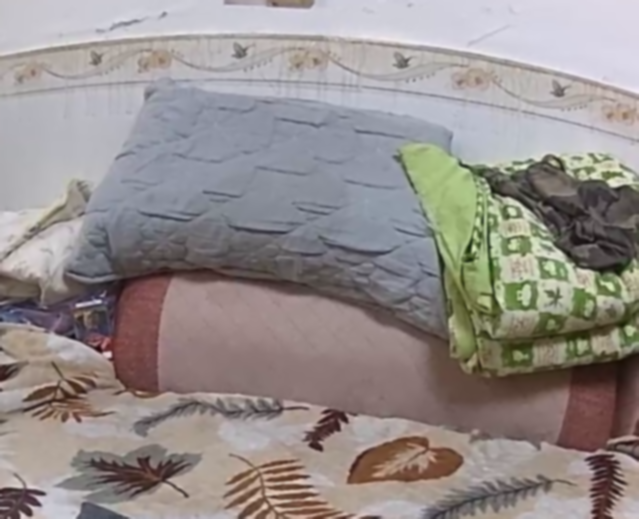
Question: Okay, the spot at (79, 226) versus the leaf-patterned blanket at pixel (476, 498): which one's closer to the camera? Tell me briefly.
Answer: The leaf-patterned blanket at pixel (476, 498).

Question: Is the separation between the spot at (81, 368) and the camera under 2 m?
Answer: Yes

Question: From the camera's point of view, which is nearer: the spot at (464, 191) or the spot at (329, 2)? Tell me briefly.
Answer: The closer one is the spot at (464, 191).

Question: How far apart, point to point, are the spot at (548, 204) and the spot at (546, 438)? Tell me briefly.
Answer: roughly 0.349 m

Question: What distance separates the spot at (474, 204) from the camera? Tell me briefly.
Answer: It's roughly 0.794 m from the lens.

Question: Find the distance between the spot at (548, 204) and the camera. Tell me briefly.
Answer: That's 0.827 m.

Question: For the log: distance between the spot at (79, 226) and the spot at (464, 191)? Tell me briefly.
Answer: Looks like 0.619 m.

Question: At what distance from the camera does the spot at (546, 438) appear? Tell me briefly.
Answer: Estimated at 0.783 m.

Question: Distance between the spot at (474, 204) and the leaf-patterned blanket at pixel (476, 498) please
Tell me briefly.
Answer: I get 0.398 m.

